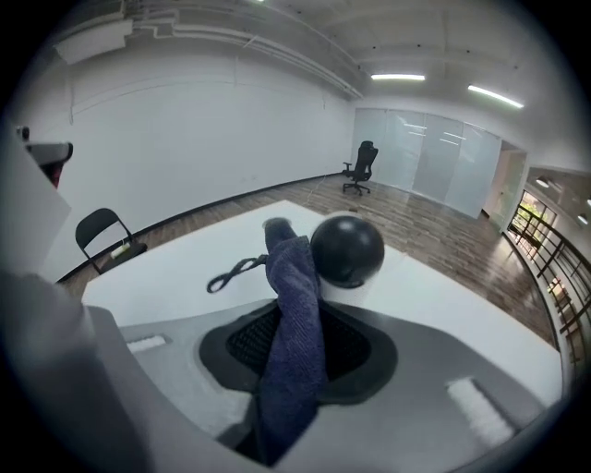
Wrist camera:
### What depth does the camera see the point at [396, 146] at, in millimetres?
2906 millimetres

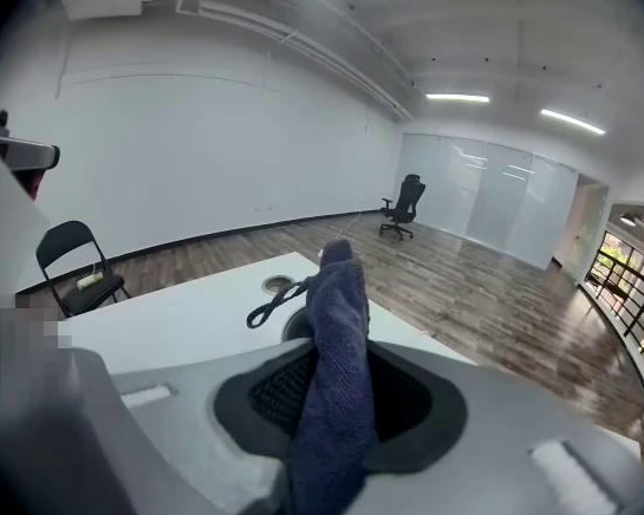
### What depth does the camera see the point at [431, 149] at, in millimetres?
3222 millimetres

